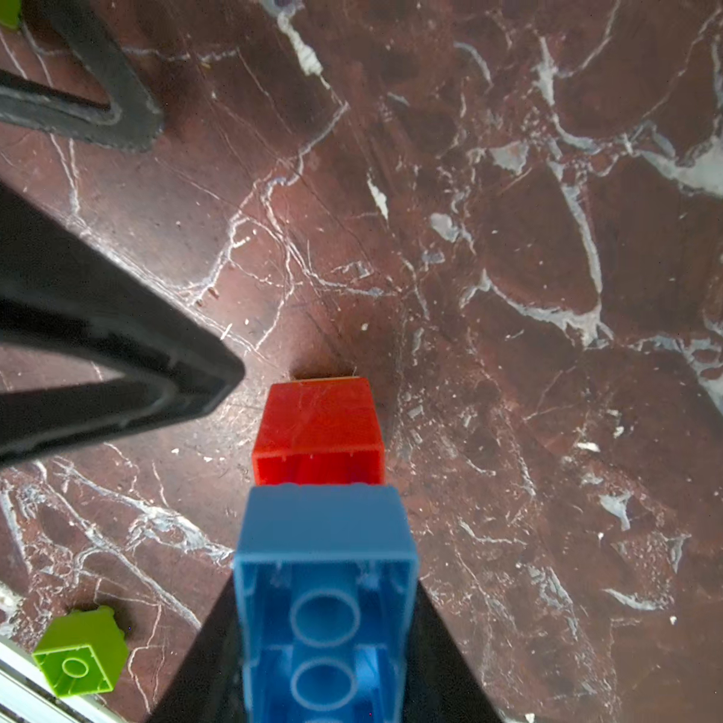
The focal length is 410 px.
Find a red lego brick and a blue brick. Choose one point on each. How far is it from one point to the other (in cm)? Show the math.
Red lego brick: pixel (320, 440), depth ≈ 10.0 cm
Blue brick: pixel (325, 555), depth ≈ 6.8 cm
Offset in the image plane ≈ 1.2 cm
Depth offset = 10.0 − 6.8 = 3.2 cm
Distance = √(offset in the image plane² + depth offset²) = √(1.2² + 3.2²) = 3.4 cm
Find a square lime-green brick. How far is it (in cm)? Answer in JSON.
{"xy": [79, 654], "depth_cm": 20.7}
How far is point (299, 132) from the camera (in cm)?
14.8
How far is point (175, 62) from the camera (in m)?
0.141
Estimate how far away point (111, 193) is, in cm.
15.4
